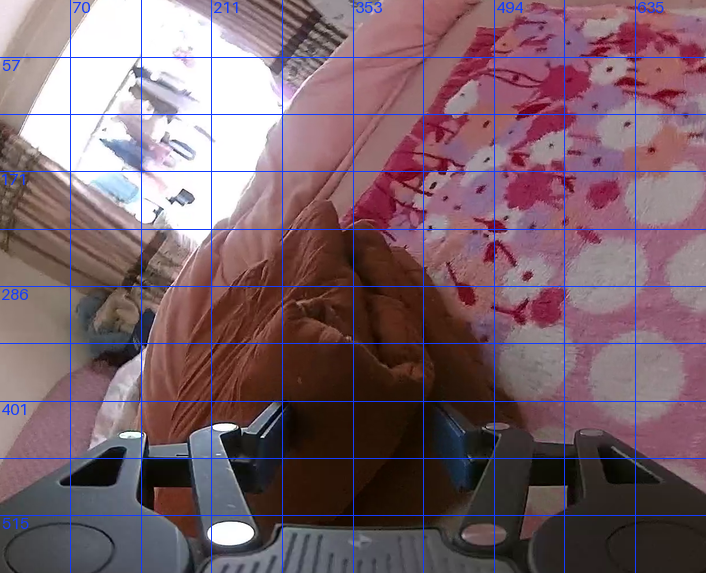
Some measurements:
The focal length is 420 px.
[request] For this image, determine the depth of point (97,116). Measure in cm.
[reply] 262.7
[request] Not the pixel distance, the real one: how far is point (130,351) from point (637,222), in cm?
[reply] 268.8
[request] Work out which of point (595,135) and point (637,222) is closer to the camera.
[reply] point (637,222)
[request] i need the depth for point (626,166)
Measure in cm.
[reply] 19.7
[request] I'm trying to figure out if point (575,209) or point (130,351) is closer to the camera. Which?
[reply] point (575,209)
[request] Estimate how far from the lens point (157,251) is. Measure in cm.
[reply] 236.0
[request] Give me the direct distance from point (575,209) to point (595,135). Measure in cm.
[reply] 6.0
